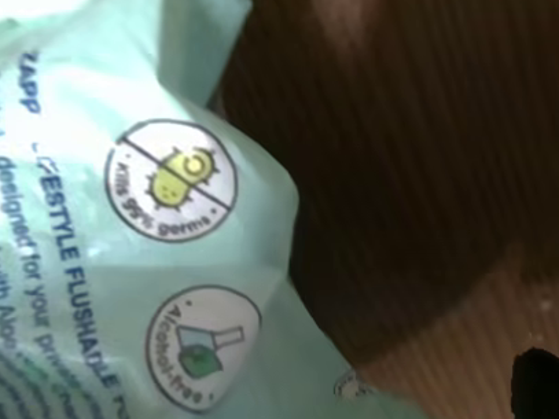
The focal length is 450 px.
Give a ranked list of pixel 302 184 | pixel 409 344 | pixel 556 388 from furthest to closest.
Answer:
1. pixel 409 344
2. pixel 302 184
3. pixel 556 388

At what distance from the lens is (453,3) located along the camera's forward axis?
0.086 meters

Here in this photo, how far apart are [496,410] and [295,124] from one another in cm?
10.9

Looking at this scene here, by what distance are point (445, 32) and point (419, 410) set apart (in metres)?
0.102

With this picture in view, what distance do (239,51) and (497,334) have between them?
0.330 feet

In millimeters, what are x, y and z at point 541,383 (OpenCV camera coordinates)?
(49, 32, 80)

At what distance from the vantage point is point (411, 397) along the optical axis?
12.6 cm

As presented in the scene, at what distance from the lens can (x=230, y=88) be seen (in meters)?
0.088

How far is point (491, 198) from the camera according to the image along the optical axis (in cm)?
10.4

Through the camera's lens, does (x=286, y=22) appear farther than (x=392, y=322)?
No

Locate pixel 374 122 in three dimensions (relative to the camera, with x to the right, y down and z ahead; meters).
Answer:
(0.020, -0.018, 0.094)

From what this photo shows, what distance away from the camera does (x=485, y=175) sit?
0.332 feet

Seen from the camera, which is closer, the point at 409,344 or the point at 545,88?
the point at 545,88

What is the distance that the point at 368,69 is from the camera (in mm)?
90

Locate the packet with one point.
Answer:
(87, 241)

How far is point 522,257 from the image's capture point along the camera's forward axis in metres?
0.112

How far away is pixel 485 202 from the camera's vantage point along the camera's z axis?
0.104 m
